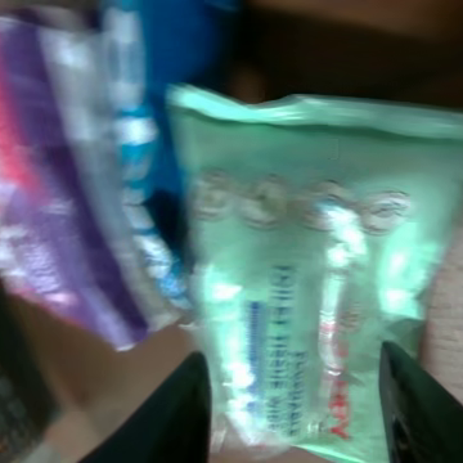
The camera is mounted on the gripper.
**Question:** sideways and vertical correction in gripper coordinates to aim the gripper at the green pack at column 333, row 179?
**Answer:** right by 1.2 cm and up by 4.2 cm

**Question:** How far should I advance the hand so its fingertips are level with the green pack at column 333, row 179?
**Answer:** 2.1 cm

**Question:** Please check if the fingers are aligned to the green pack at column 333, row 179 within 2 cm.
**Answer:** no

